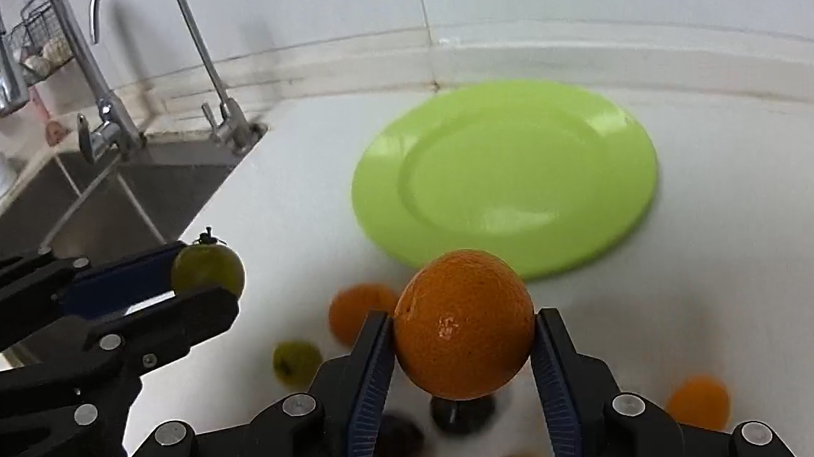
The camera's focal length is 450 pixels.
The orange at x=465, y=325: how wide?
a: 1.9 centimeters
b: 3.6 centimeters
b: 3.6 centimeters

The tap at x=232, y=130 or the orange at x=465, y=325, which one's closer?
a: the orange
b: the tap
a: the orange

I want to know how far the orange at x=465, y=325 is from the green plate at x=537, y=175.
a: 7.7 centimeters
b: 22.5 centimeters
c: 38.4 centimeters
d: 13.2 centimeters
b: 22.5 centimeters

